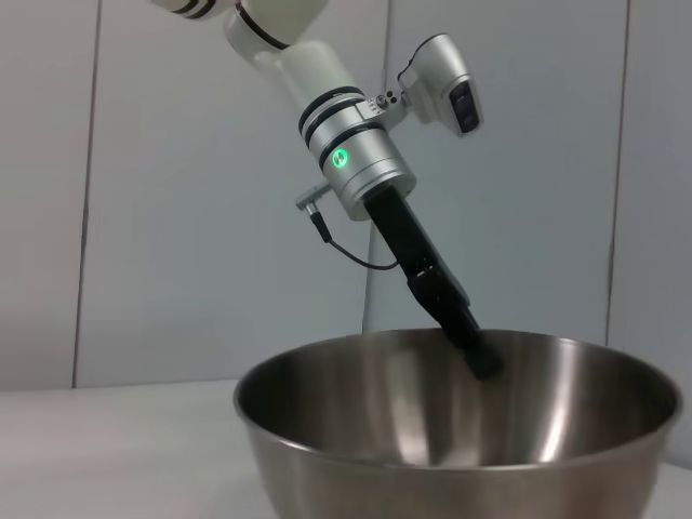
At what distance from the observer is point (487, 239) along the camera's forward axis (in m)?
0.83

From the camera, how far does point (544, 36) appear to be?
0.76m

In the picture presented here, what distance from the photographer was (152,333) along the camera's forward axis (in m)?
0.81

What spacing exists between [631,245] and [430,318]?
0.30m

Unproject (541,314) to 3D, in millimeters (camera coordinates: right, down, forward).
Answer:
(217, 61, 760)

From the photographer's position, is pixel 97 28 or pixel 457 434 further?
pixel 97 28

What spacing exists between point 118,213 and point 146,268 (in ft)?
0.24

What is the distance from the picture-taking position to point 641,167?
0.66 meters

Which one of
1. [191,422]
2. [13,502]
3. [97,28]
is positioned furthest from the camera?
[97,28]

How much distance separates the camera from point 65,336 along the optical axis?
0.75m

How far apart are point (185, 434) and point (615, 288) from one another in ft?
1.49

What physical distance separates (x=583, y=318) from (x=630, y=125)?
0.681 ft

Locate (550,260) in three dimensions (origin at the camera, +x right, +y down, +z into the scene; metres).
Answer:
(0.226, -0.001, 0.751)

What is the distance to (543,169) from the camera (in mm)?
761

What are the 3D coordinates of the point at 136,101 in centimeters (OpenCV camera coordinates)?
(-25.3, -18.7, 77.1)

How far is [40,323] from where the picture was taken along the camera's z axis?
732 mm

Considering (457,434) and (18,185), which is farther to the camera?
(18,185)

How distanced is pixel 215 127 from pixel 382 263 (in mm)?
313

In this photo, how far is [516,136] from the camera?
79.2 cm

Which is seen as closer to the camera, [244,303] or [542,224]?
[542,224]

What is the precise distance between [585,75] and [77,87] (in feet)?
1.83

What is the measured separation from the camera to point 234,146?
33.33 inches

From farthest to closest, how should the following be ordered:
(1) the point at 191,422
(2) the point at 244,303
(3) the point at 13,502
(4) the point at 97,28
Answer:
(2) the point at 244,303 > (4) the point at 97,28 > (1) the point at 191,422 > (3) the point at 13,502
